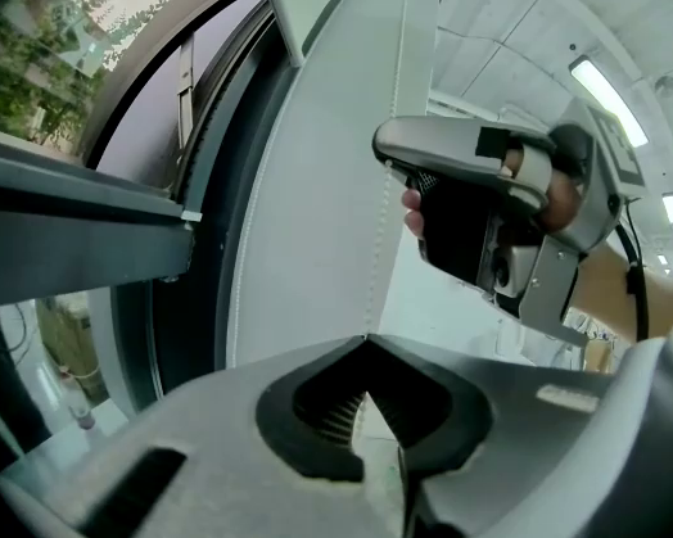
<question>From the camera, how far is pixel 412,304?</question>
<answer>Close to 67.3 inches.</answer>
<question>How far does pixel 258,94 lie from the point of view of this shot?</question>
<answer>I'd say 8.2 inches.</answer>
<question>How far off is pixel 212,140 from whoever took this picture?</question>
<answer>Pixel 212,140 sits about 7.4 inches away.</answer>
